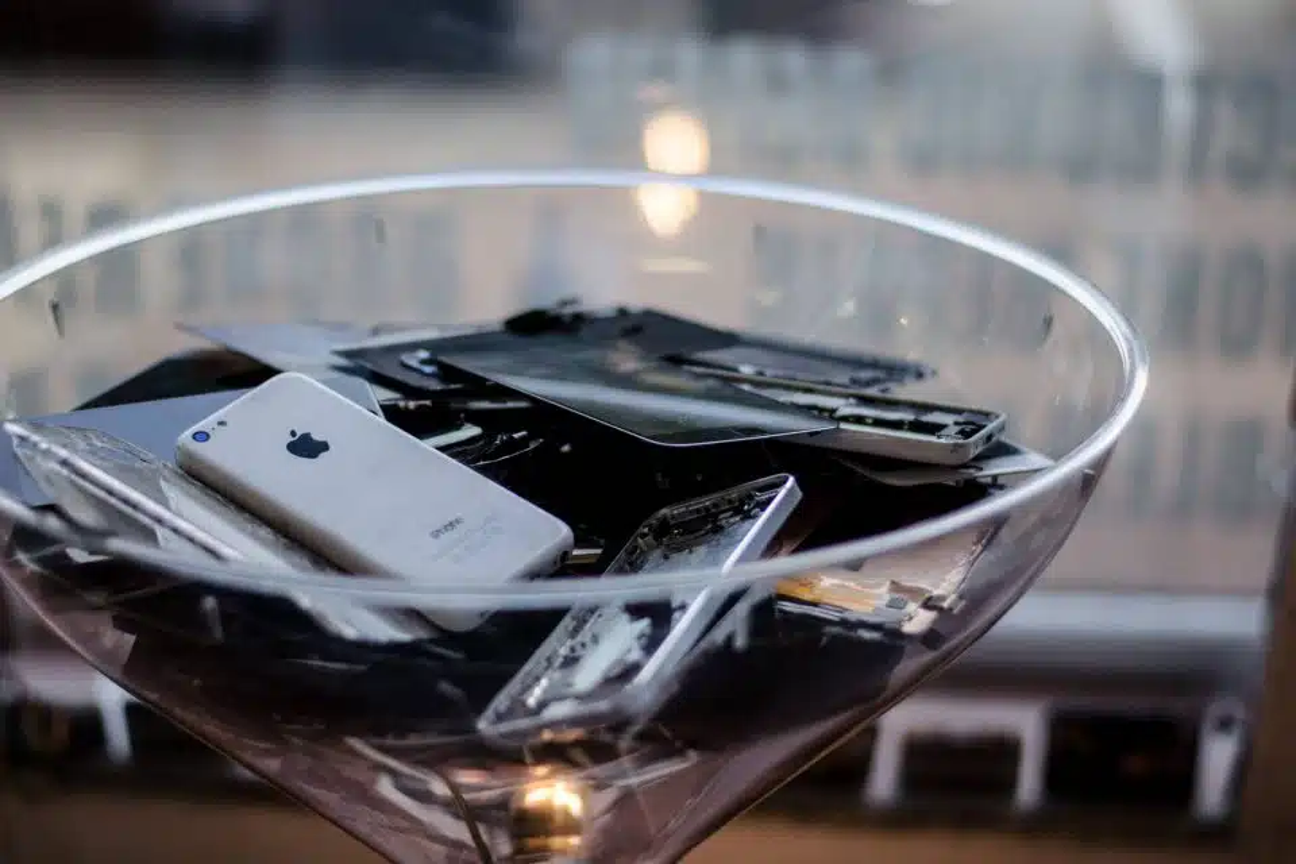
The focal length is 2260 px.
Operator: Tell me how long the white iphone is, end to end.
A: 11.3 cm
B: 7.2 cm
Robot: A
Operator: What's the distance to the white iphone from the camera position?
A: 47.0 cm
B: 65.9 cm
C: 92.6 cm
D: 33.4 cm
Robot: B
